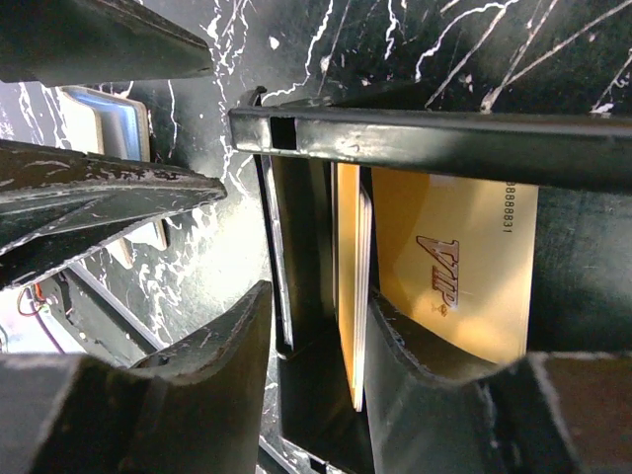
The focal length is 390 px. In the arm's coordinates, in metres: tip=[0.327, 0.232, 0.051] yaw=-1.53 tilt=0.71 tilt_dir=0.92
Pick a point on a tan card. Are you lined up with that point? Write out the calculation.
Tan card: pixel (455, 237)
Spot straight below the gripper: (333, 276)
Offset right in the picture ≈ 0.043 m
Offset up in the picture ≈ 0.025 m
Picture right, in the arm's axes = (cos(yaw), sin(yaw)) = (cos(-1.53), sin(-1.53)) = (0.041, -0.999)
Picture up, in the arm's axes = (-sin(yaw), cos(yaw)) = (0.999, 0.041)
Move = offset right * picture right + offset up * picture up = 0.043 * (0.041, -0.999) + 0.025 * (0.999, 0.041) = (0.027, -0.042) m
Goal = tip + move = (0.327, 0.232) + (0.027, -0.042) = (0.354, 0.190) m
Length of the move = sqrt(0.027^2 + (-0.042)^2) = 0.050 m
Lined up (within 0.02 m)? 0.050 >= 0.02, so no
